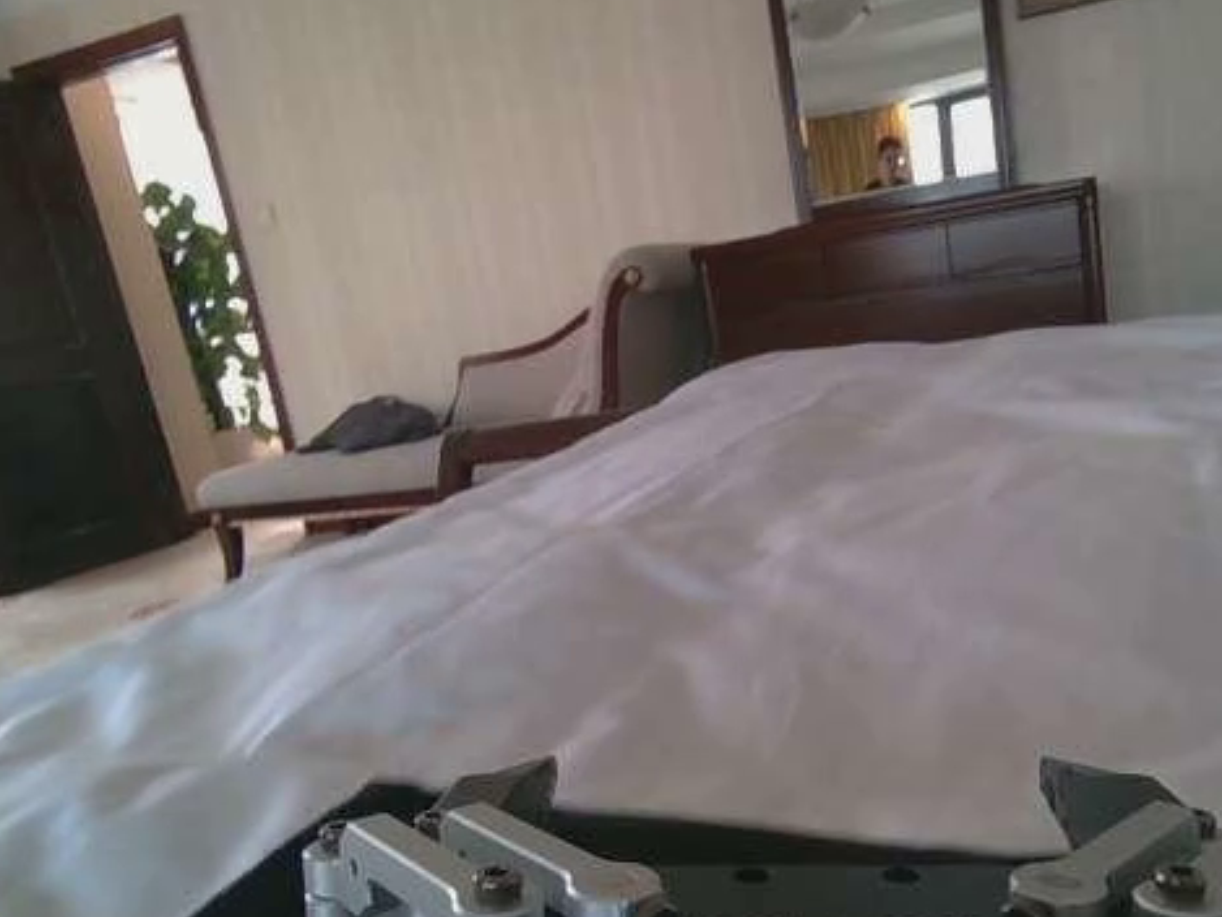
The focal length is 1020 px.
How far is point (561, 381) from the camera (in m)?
3.672
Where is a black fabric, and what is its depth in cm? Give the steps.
Pixel: (379, 420)
Endpoints: (316, 435), (430, 411)
Size in the image = √((430 - 316)² + (435 - 411)²) = 116 px
True size ≈ 44.0 cm
Distance from the camera = focal length × true size / size in the image = 1020 × 44.0 / 116 = 386.9 cm
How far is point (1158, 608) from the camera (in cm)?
37.8
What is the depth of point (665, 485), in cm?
69.8
